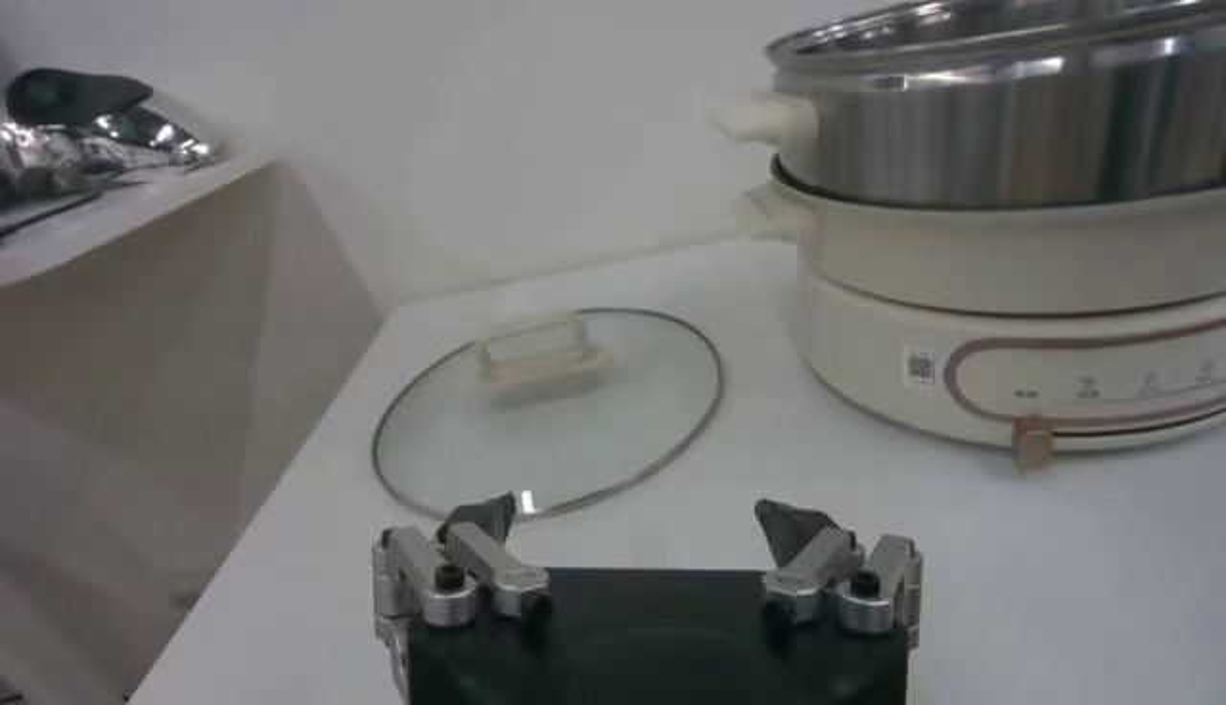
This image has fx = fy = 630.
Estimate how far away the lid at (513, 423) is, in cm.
48.0
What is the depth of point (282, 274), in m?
0.748
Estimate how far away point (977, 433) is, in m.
0.343
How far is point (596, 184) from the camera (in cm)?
70.0
